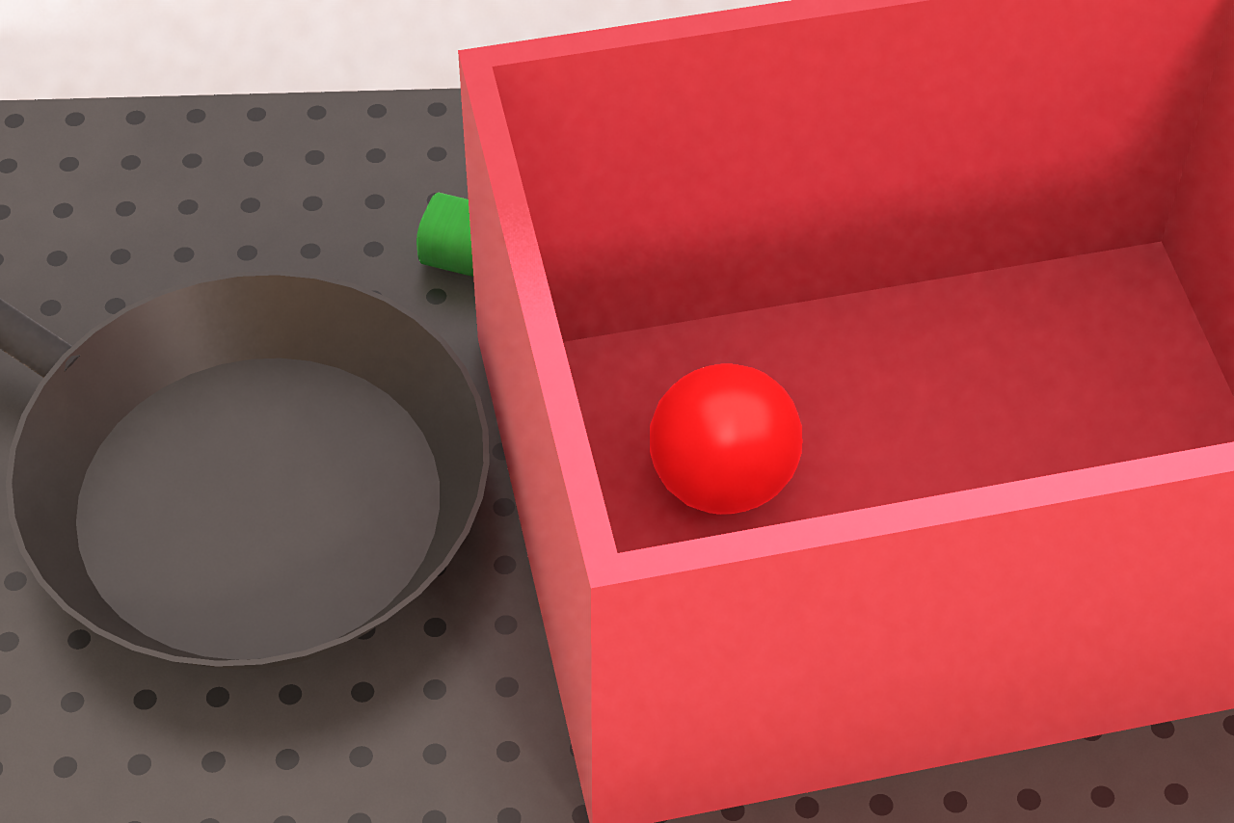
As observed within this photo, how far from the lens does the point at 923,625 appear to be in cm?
98.7

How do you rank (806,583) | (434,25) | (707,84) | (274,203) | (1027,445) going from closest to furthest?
(806,583), (707,84), (1027,445), (274,203), (434,25)

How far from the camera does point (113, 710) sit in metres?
1.12

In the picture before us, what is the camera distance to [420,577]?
1.14 m

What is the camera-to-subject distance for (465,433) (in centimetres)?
117.8

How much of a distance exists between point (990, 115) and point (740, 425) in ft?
0.69

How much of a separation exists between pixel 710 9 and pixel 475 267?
1.320ft

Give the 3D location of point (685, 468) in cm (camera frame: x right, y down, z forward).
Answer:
(3.4, 2.8, 113.6)

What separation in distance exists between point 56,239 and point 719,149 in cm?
39.4

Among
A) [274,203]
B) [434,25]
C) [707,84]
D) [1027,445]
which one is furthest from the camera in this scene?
[434,25]

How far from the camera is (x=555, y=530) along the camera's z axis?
100.4 cm

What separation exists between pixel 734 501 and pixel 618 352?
0.14 meters

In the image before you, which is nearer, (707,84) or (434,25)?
(707,84)

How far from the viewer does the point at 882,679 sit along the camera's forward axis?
1.02m

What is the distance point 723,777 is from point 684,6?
62.4 cm

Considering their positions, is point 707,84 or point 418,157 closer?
point 707,84

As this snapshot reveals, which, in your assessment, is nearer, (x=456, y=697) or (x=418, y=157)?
(x=456, y=697)

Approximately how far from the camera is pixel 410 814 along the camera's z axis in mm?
1087

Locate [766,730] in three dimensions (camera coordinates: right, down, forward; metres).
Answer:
(0.067, 0.143, 1.035)

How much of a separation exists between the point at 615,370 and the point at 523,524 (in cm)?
11.8

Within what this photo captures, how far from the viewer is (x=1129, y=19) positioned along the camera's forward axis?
1.14m

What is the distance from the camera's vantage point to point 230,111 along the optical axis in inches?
53.21

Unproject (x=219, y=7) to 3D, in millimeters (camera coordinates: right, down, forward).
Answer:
(-257, -262, 1495)
